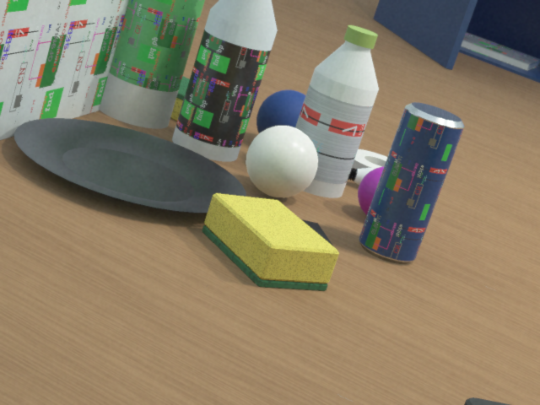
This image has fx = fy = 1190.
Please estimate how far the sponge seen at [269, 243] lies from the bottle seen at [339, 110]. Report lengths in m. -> 0.286 metres.
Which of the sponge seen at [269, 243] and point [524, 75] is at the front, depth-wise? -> The sponge seen at [269, 243].
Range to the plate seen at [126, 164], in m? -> 1.053 metres.
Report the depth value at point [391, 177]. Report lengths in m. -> 1.018 metres.
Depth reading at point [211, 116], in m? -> 1.149 metres.
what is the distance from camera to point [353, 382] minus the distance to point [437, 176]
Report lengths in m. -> -0.233 metres.
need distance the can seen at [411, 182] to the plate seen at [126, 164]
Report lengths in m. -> 0.252 metres.
